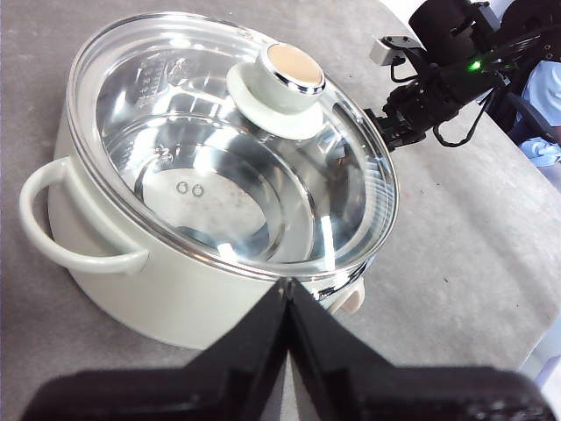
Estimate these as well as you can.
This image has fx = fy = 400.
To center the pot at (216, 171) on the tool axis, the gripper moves 0.073m to the left and 0.034m down.
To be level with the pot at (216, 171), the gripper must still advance 0.294m.
